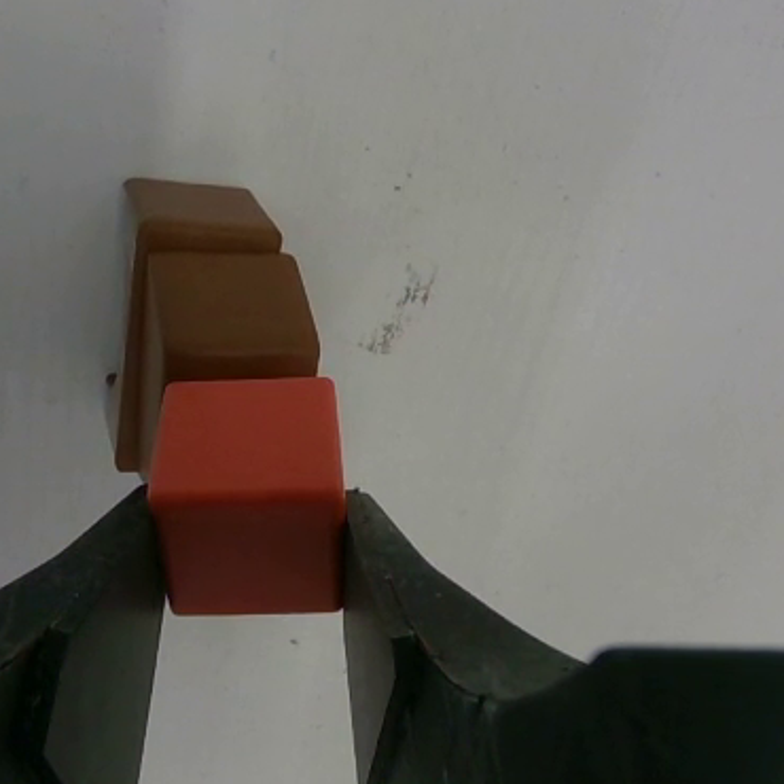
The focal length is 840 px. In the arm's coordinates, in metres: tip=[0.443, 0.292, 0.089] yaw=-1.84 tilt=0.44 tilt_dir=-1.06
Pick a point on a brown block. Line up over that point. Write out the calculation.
Brown block: at (179, 215)
Where the gripper would land: (253, 505)
Gap right in the picture ≈ -0.001 m
Gap up in the picture ≈ 0.038 m
Picture right, in the arm's axes = (cos(yaw), sin(yaw)) = (cos(-1.84), sin(-1.84)) = (-0.266, -0.964)
Picture up, in the arm's axes = (-sin(yaw), cos(yaw)) = (0.964, -0.266)
Move = gap right × picture right + gap up × picture up = -0.001 × (-0.266, -0.964) + 0.038 × (0.964, -0.266) = (0.037, -0.009) m
Target = tip + move = (0.443, 0.292) + (0.037, -0.009) = (0.480, 0.283) m
Length of the move = √(0.037² + (-0.009)²) = 0.038 m
Lined up to begin with (within 0.02 m)? 0.038 ≥ 0.02, so no
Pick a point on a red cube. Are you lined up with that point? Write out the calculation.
Red cube: at (246, 477)
Where the gripper would land: (253, 505)
Gap right in the picture ≈ -0.005 m
Gap up in the picture ≈ 0.016 m
Picture right, in the arm's axes = (cos(yaw), sin(yaw)) = (cos(-1.84), sin(-1.84)) = (-0.266, -0.964)
Picture up, in the arm's axes = (-sin(yaw), cos(yaw)) = (0.964, -0.266)
Move = gap right × picture right + gap up × picture up = -0.005 × (-0.266, -0.964) + 0.016 × (0.964, -0.266) = (0.017, 0.001) m
Target = tip + move = (0.443, 0.292) + (0.017, 0.001) = (0.460, 0.293) m
Length of the move = √(0.017² + 0.001²) = 0.017 m
Lined up (within 0.02 m)? 0.017 < 0.02, so yes
